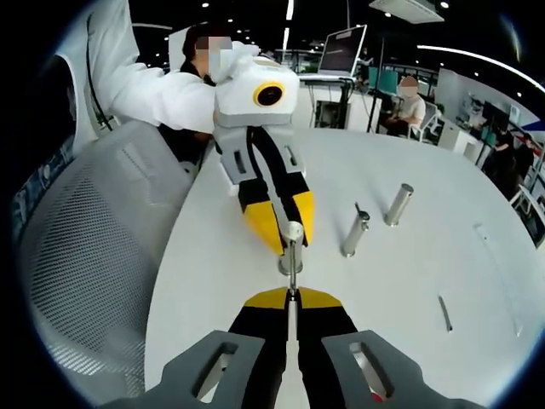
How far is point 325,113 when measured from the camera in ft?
7.889

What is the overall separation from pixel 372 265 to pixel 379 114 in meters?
2.203

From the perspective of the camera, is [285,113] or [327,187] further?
[327,187]

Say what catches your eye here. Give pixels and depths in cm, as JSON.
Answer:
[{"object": "seated person", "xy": [413, 111], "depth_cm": 146.1}]

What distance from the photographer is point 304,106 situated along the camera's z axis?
103.9 centimetres

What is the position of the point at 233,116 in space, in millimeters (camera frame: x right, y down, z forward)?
(-43, -82, 140)

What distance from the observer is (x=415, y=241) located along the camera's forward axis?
209 millimetres

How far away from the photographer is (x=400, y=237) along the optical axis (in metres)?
0.216

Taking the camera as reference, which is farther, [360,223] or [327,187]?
[327,187]

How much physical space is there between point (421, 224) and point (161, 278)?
1.247ft

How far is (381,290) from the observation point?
0.533 feet

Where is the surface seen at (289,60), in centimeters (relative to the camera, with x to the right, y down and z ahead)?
(17.3, -380.7, 347.3)

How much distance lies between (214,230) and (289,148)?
14.0cm

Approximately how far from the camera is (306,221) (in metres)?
0.158

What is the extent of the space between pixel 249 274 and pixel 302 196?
3.88 inches

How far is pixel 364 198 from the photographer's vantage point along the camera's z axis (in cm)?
27.6

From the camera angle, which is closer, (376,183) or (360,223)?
(360,223)

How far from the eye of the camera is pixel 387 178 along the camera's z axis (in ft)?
1.063
